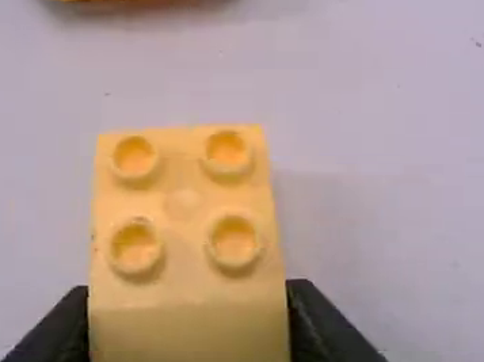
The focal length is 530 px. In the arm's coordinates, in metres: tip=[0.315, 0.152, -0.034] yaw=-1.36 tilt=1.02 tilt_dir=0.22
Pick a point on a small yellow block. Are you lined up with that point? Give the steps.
Small yellow block: at (190, 351)
Where the gripper would land, going straight down: (193, 313)
Gap right in the picture ≈ 0.000 m
Gap up in the picture ≈ -0.008 m
Picture right, in the arm's axes = (cos(yaw), sin(yaw)) = (cos(-1.36), sin(-1.36)) = (0.209, -0.978)
Picture up, in the arm's axes = (-sin(yaw), cos(yaw)) = (0.978, 0.209)
Move = gap right · picture right + gap up · picture up = 0.000 · (0.209, -0.978) + (-0.008) · (0.978, 0.209) = (-0.008, -0.002) m
Goal = tip + move = (0.315, 0.152) + (-0.008, -0.002) = (0.307, 0.150) m
Distance to move = √((-0.008)² + (-0.002)²) = 0.008 m
Lined up (within 0.02 m)? 0.008 < 0.02, so yes
